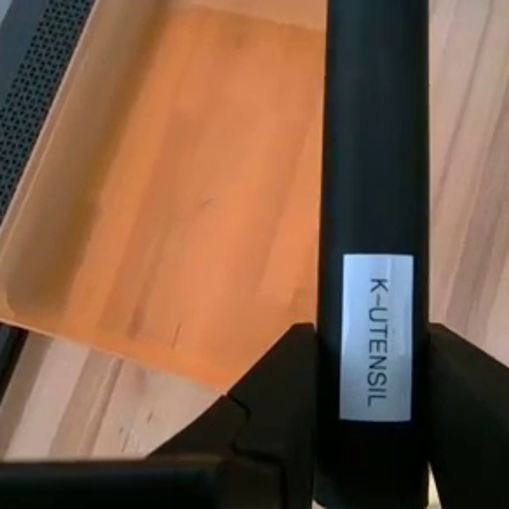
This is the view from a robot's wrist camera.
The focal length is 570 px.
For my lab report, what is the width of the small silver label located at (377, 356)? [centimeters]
1.1
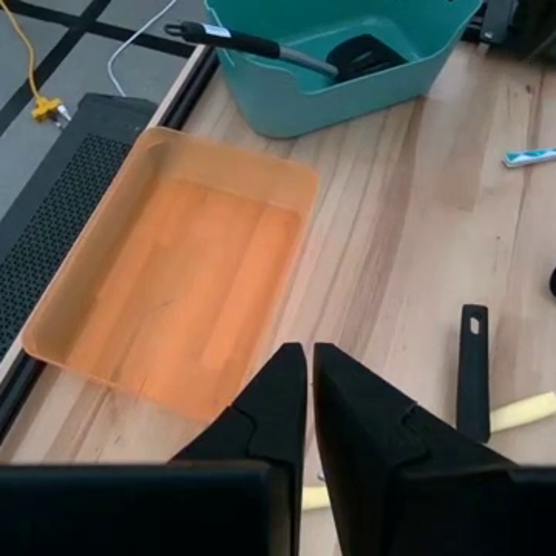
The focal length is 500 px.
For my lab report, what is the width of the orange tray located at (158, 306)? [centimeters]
19.6
